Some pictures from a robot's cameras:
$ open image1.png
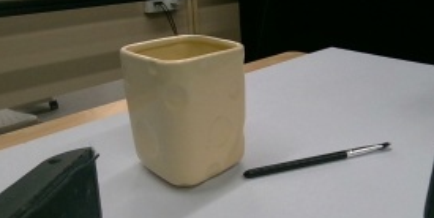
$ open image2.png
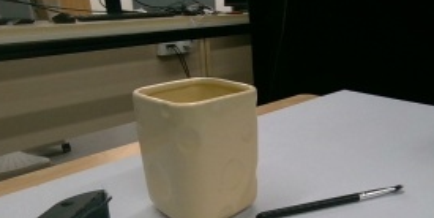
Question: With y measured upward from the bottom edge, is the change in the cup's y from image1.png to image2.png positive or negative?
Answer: negative

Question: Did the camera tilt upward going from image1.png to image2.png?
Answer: yes

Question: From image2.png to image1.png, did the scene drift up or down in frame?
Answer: up

